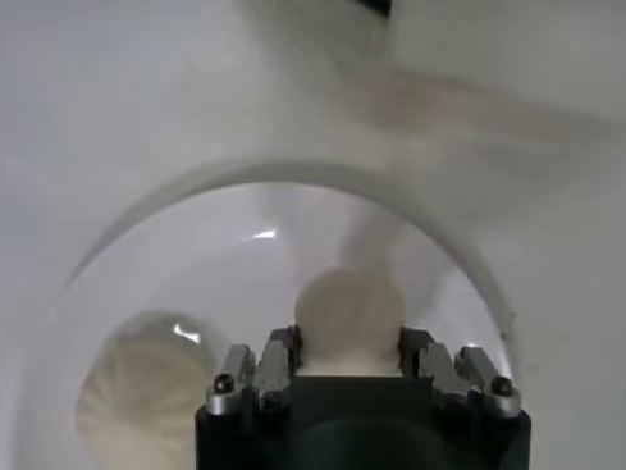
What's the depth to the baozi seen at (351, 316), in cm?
22.5 centimeters
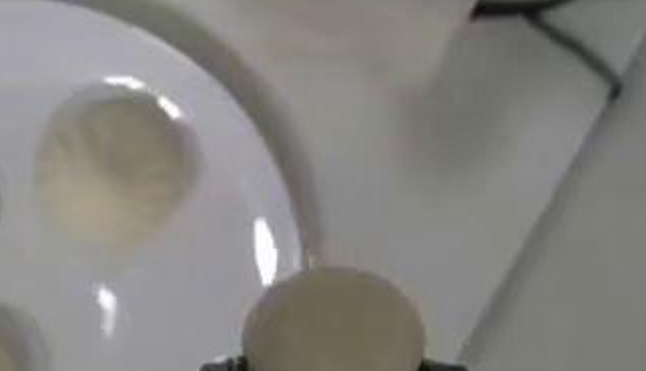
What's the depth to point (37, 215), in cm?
38.9 centimeters
